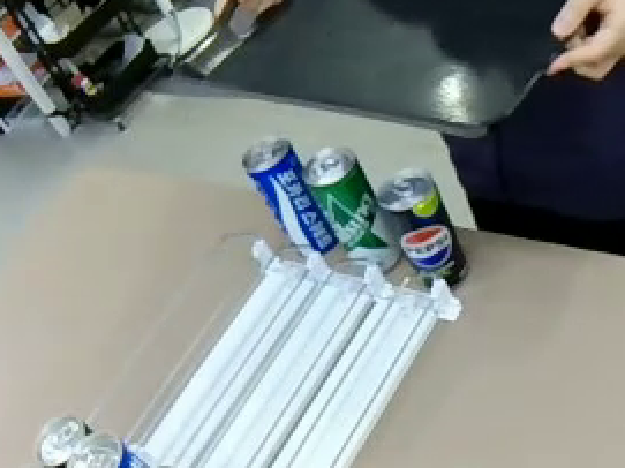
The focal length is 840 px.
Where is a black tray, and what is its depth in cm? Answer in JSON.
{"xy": [425, 33], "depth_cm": 75.8}
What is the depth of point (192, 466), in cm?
74.1
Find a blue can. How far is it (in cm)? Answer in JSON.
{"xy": [270, 164], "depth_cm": 78.5}
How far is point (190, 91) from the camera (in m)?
3.05
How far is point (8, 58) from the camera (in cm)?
283.9
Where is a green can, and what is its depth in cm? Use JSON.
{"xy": [337, 183], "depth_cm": 74.1}
